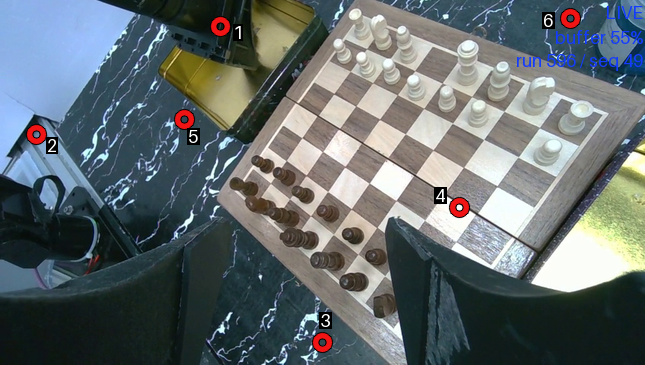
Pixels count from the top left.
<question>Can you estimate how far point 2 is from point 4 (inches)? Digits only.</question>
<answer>29.4</answer>
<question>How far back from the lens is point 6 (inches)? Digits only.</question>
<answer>11.9</answer>
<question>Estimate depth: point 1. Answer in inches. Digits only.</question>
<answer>12.9</answer>
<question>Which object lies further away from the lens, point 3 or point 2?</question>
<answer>point 2</answer>
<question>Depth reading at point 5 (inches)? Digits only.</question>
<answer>18.4</answer>
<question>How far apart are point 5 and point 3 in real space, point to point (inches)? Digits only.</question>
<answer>13.7</answer>
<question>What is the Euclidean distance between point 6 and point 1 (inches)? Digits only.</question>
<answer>13.1</answer>
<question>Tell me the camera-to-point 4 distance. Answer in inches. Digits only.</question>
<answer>10.9</answer>
